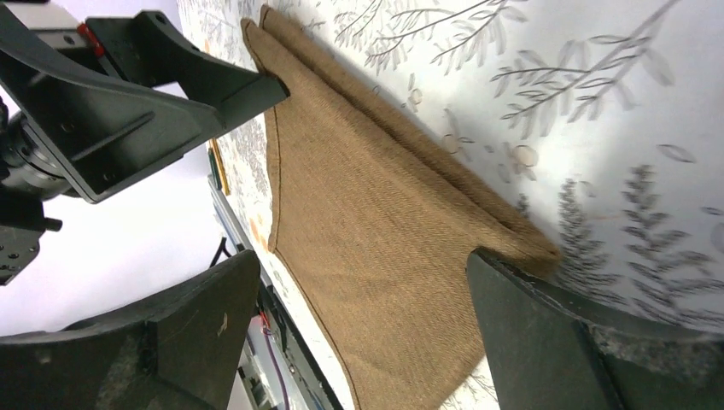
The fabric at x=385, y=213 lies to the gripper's right.
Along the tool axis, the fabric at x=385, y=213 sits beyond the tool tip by 44 mm.
